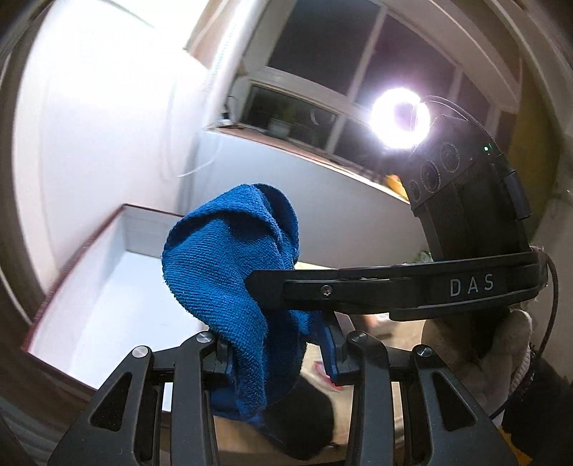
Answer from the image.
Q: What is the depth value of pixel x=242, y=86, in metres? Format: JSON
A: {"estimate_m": 1.08}
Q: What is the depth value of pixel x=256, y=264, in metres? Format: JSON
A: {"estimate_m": 0.10}
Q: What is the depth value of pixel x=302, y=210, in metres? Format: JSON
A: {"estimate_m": 0.79}
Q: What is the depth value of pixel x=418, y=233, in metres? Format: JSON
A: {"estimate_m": 0.89}
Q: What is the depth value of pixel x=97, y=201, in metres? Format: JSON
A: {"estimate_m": 0.22}
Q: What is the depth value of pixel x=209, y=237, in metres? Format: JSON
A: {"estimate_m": 0.09}
